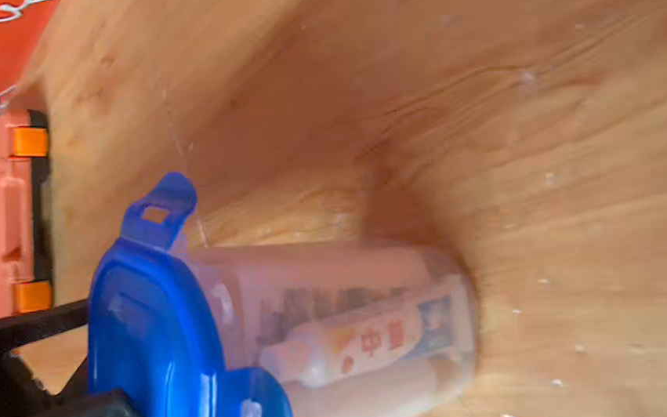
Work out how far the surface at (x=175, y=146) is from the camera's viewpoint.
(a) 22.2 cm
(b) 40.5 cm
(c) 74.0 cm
b

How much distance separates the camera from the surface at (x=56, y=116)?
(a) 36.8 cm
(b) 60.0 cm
b

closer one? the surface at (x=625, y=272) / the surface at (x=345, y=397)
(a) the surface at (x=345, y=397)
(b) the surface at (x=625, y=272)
a

